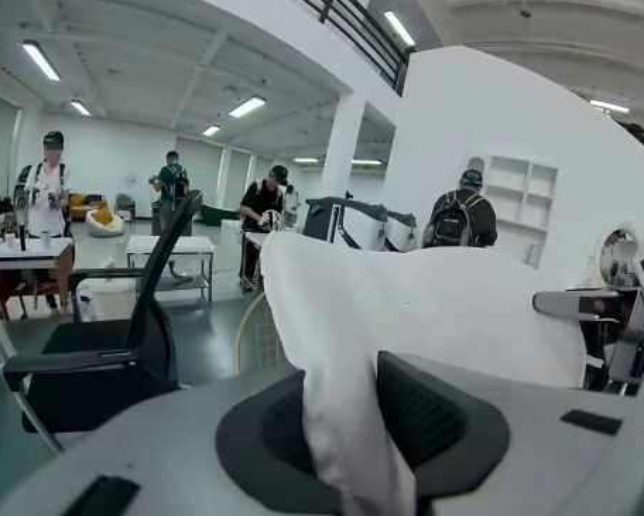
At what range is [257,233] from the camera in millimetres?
2654

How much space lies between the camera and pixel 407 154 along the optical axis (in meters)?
2.473

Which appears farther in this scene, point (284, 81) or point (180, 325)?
point (284, 81)

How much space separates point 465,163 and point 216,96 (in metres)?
4.218

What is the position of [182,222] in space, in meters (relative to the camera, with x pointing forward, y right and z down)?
(0.393, -0.277, -0.066)

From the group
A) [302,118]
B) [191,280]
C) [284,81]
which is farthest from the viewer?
[302,118]

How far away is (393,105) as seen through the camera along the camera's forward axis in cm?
243.8

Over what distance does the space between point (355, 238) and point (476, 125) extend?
2.000 meters

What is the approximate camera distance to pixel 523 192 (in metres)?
1.486

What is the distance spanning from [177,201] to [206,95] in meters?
2.033

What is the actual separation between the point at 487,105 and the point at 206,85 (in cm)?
412.7

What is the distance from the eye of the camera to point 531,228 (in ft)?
4.895

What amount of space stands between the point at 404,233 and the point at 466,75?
7.403ft

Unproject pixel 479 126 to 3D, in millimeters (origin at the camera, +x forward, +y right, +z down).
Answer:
(1762, 1740, -1502)

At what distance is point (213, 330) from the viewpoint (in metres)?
1.520

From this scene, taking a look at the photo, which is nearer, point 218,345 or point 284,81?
point 218,345

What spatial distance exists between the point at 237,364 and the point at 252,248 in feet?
7.388

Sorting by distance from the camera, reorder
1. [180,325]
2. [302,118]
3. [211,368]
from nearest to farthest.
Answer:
1. [211,368]
2. [180,325]
3. [302,118]

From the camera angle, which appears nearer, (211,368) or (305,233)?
(211,368)

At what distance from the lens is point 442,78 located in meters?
1.992

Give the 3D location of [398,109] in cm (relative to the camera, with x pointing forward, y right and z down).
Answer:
(250.9, 103.9, -212.6)

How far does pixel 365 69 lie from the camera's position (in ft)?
6.349

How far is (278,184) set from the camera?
8.114ft
